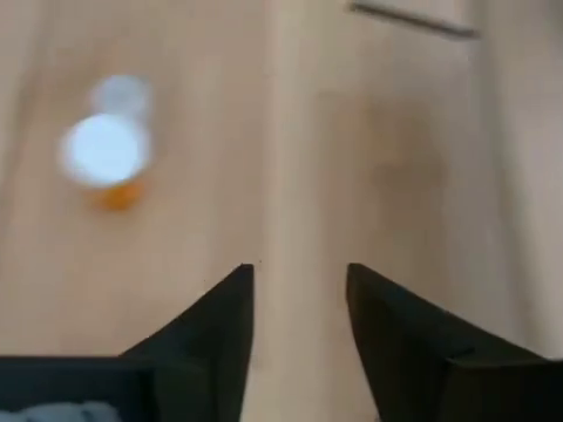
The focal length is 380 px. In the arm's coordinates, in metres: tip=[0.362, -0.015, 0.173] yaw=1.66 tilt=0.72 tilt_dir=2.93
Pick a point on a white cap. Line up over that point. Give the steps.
White cap: at (106, 142)
Where the gripper would land: (215, 316)
Gap right in the image: about -0.078 m
Gap up in the image: about 0.094 m
Image right, in the arm's axes = (cos(yaw), sin(yaw)) = (cos(1.66), sin(1.66)) = (-0.089, 0.996)
Image up, in the arm's axes = (-sin(yaw), cos(yaw)) = (-0.996, -0.089)
Move = gap right * image right + gap up * image up = -0.078 * (-0.089, 0.996) + 0.094 * (-0.996, -0.089) = (-0.087, -0.086) m
Goal = tip + move = (0.362, -0.015) + (-0.087, -0.086) = (0.275, -0.101) m
Distance to move = sqrt((-0.087)^2 + (-0.086)^2) = 0.122 m
Lined up to begin with (within 0.02 m)? 0.122 >= 0.02, so no
